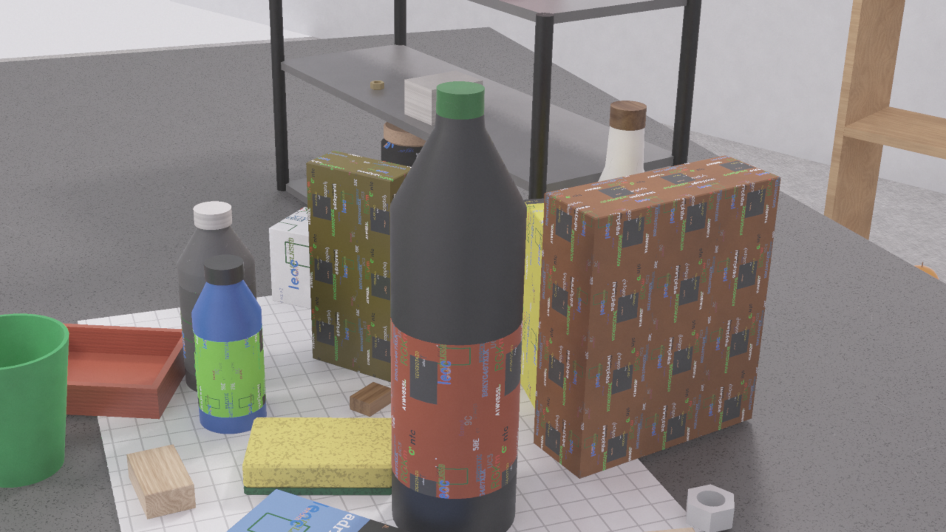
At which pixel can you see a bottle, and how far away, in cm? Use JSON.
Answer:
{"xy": [228, 349], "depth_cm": 98.1}

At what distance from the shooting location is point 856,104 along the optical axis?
7.479ft

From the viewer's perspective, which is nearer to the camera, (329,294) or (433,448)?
(433,448)

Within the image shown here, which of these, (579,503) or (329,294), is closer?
(579,503)

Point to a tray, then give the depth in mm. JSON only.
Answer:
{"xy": [124, 366], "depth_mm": 1103}

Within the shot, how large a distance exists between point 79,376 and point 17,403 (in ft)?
0.588

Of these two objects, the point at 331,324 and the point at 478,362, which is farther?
the point at 331,324

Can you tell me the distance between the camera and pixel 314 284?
109.9 centimetres

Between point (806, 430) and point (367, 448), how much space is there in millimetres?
359

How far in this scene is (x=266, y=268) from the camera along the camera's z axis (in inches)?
51.82

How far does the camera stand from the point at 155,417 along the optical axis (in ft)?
3.376

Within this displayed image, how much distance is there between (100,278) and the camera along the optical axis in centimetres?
128.5

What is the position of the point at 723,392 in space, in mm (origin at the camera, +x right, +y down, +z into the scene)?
(198, 100, 1017)

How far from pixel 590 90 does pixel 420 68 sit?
570 millimetres

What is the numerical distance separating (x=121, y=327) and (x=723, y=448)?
52.1cm

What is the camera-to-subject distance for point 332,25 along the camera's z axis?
17.789 ft

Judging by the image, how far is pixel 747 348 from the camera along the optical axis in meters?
1.013

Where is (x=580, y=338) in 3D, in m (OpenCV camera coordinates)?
(0.077, 0.052, 0.921)

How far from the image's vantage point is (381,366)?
3.579 ft
